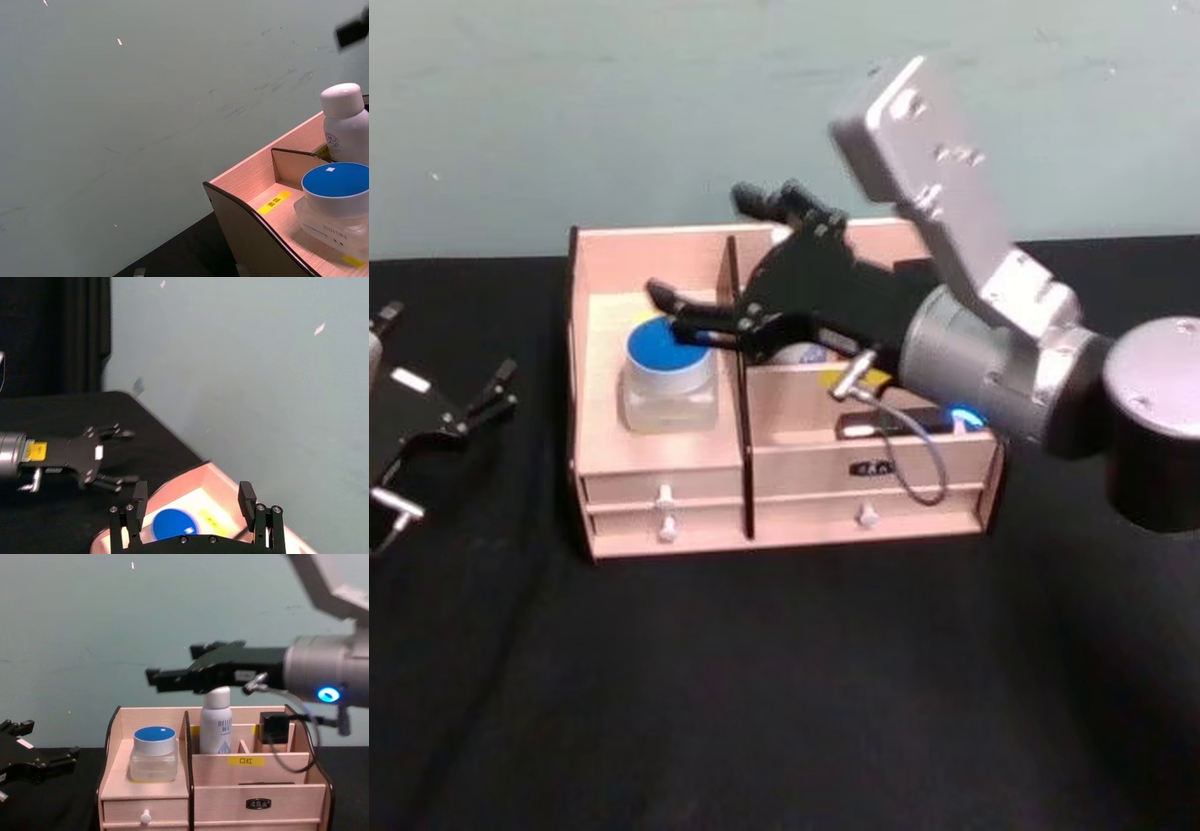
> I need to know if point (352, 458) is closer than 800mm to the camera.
yes
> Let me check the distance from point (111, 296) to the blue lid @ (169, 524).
850mm
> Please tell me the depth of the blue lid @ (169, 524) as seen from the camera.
233mm
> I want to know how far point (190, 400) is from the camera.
605mm
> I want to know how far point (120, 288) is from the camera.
776mm
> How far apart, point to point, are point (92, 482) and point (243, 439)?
323mm
